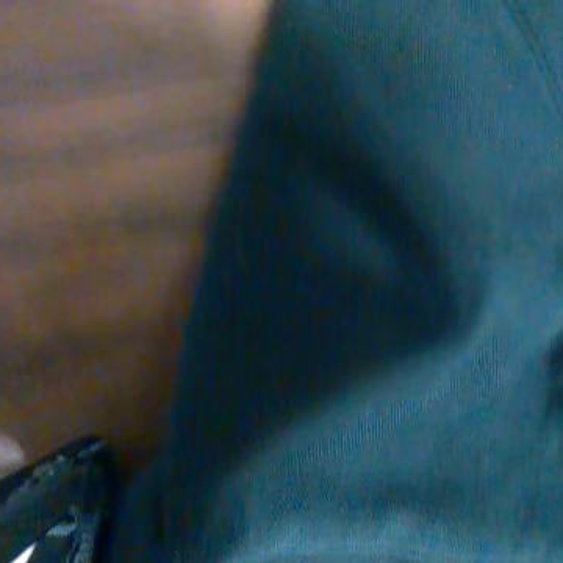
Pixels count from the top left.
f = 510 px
> What forward advance puts the fingertips level with the dark fabric @ <527, 252>?
[A] 11.2 cm
[B] 5.9 cm
B
> Work out how much the end effector should move sideways and vertically to point at the dark fabric @ <527, 252>.
[A] right 5.0 cm, up 1.8 cm
[B] left 5.0 cm, up 1.8 cm
A
